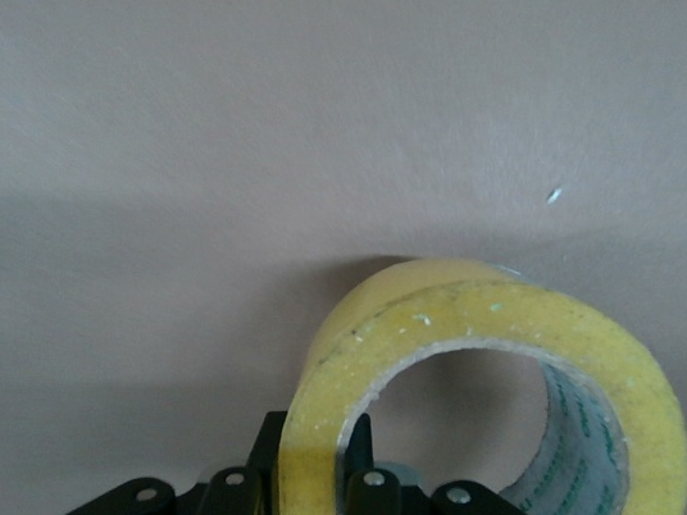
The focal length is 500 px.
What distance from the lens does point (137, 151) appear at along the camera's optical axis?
178 mm

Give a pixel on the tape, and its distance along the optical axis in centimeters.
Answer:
(497, 333), 12.7 centimeters

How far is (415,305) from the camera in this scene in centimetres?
12.7

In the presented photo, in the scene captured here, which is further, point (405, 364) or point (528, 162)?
point (528, 162)

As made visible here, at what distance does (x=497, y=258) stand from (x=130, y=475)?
0.547 ft

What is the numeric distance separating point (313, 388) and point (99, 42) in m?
0.139

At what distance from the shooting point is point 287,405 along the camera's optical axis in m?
0.195

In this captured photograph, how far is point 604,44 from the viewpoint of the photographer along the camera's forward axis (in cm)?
18.7

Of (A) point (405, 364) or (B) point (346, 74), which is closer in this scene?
(A) point (405, 364)

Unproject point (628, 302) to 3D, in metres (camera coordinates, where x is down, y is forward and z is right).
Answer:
(0.019, 0.201, 0.117)

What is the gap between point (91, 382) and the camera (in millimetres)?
184

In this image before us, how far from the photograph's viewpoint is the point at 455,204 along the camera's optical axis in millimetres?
191

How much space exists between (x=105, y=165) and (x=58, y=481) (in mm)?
121

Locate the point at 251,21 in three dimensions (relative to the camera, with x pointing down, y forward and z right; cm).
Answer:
(-8.4, 17.9, -3.3)

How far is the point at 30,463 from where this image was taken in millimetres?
184

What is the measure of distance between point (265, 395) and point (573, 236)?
0.137 m

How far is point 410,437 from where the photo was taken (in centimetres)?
20.0

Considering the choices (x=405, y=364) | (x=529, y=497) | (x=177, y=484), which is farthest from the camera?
(x=177, y=484)
